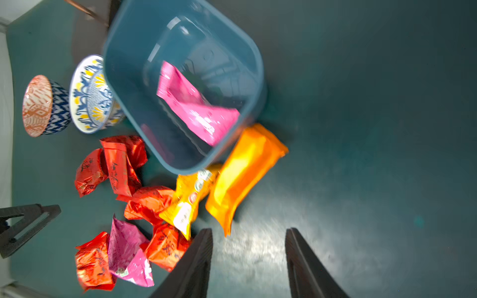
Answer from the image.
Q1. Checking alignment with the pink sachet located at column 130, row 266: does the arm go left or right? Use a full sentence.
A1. The pink sachet located at column 130, row 266 is positioned to the gripper's left.

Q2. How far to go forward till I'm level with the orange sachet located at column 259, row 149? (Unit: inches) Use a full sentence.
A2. Along the gripper's pointing direction, the orange sachet located at column 259, row 149 lies ahead of the fingertips by 4.6 in.

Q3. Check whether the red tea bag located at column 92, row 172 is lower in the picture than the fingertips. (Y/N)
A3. N.

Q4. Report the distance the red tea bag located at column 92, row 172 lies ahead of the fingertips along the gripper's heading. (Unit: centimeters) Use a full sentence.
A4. The red tea bag located at column 92, row 172 lies ahead of the gripper tips, along the gripper axis, by 21.2 cm.

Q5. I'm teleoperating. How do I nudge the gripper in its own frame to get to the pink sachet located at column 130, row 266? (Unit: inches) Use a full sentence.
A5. The fingertips will meet the pink sachet located at column 130, row 266 after a gripper-frame move of 6.8 in left, 7.2 in down and 3.6 in forward.

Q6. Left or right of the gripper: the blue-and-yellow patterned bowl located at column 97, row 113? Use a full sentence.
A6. To line up with the blue-and-yellow patterned bowl located at column 97, row 113, the gripper must shift left.

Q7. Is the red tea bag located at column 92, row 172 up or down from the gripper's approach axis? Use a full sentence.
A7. In the gripper's frame, pointing straight at the red tea bag located at column 92, row 172 requires the gripper to move down.

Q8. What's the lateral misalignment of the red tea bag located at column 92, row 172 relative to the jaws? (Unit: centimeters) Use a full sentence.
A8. Seen from the wrist camera, the red tea bag located at column 92, row 172 is offset from the fingertips by 29.8 cm left.

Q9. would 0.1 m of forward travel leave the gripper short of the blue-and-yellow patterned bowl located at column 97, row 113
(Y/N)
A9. Y

